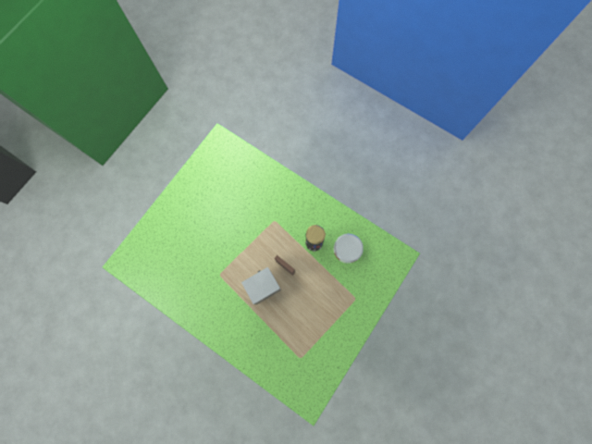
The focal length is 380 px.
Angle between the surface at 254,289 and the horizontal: 0°
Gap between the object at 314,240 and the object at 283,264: 8 centimeters
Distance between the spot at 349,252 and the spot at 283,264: 20 centimeters
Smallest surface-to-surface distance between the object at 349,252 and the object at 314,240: 3 centimeters
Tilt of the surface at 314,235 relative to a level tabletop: 0°
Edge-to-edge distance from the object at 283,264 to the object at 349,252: 13 centimeters
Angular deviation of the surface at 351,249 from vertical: 90°
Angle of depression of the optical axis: 76°
